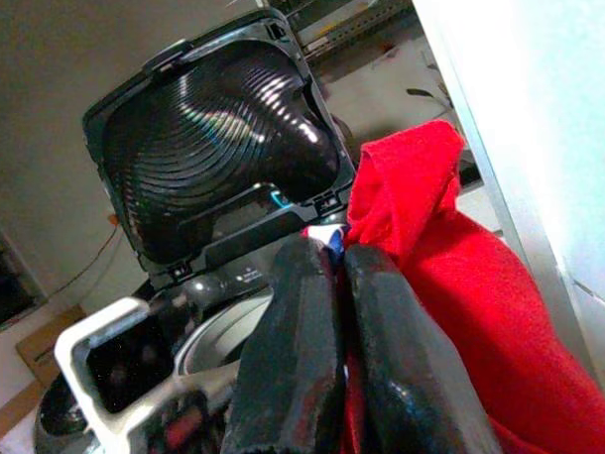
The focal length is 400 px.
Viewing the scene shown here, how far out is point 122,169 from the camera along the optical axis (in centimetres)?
84.9

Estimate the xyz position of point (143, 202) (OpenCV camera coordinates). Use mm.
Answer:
(-340, -52, 857)

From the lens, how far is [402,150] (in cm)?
9.8

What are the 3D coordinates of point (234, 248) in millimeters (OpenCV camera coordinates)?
(-148, 46, 875)

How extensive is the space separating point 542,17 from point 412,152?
0.16 metres

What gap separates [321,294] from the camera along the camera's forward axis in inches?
2.79

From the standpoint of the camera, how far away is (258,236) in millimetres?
851

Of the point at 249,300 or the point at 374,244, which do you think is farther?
the point at 249,300

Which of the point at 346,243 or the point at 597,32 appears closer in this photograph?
the point at 346,243

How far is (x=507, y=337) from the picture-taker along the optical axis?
0.10m

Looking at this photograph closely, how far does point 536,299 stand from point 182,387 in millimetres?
193

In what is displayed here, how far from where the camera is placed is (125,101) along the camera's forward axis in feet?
2.69

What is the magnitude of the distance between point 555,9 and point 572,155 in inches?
3.28

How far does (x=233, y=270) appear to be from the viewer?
0.90m

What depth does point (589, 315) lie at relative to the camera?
0.30 meters

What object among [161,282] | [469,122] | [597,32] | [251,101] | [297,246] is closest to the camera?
[297,246]

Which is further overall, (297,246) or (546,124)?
(546,124)

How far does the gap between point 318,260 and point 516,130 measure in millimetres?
248

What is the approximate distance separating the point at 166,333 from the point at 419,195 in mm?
173

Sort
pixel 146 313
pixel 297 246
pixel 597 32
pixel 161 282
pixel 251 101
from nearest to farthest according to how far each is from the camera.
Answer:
pixel 297 246
pixel 597 32
pixel 146 313
pixel 251 101
pixel 161 282

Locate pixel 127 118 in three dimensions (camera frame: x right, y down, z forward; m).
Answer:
(-0.362, -0.225, 0.826)

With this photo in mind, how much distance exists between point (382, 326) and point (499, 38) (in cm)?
24.6

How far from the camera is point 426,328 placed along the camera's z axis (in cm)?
6.7
